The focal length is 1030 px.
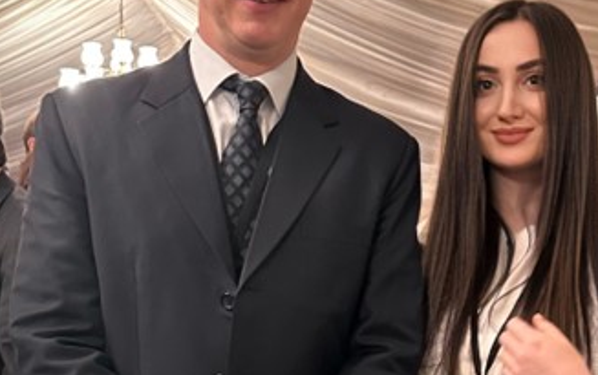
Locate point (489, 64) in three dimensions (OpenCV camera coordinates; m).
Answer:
(0.29, -0.19, 1.55)

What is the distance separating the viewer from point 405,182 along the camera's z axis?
1.45 m

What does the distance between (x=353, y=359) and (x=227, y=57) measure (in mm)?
442

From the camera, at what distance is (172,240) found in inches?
52.1

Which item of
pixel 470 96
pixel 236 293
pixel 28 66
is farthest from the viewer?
pixel 28 66

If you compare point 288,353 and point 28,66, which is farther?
point 28,66

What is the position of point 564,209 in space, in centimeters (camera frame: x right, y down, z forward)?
(39, 3, 150)

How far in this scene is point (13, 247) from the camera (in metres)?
2.43

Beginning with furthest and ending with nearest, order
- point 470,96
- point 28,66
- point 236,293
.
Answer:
point 28,66, point 470,96, point 236,293

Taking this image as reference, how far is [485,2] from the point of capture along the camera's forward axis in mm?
3923

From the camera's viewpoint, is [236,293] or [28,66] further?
[28,66]

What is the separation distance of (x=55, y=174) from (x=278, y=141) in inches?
11.5

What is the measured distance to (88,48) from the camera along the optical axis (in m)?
7.09

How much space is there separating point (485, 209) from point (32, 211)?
66 cm

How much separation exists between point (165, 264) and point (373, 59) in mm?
4294

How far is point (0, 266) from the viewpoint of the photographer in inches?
96.2

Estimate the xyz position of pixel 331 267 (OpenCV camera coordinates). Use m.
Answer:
(0.04, 0.10, 1.36)

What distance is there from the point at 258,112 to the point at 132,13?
353 inches

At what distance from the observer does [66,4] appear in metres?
9.00

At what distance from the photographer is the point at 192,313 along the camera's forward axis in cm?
131

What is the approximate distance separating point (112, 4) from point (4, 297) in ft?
24.8

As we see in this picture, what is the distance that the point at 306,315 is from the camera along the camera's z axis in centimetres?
133
